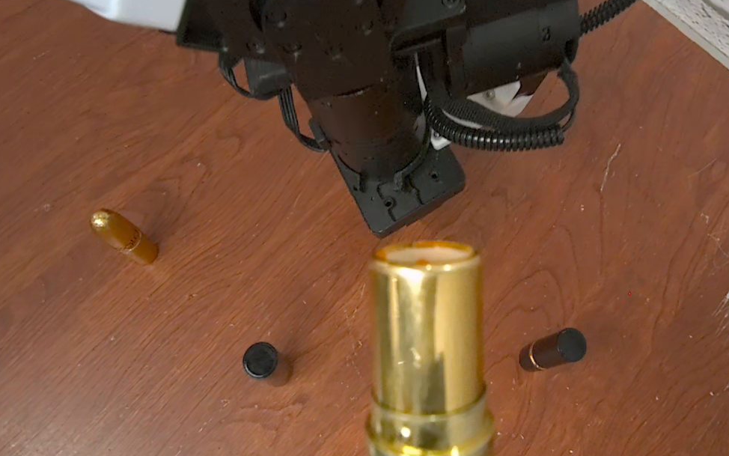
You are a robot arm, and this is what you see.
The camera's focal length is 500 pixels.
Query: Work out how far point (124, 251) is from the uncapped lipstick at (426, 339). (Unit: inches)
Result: About 13.9 in.
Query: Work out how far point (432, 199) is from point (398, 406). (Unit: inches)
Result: About 9.7 in.
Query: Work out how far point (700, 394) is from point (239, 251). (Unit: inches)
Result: About 14.9 in.
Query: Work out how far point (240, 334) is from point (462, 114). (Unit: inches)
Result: About 9.2 in.
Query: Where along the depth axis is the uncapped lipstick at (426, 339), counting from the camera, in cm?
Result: Maybe 6.7 cm.
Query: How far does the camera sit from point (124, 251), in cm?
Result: 37.6 cm, roughly.
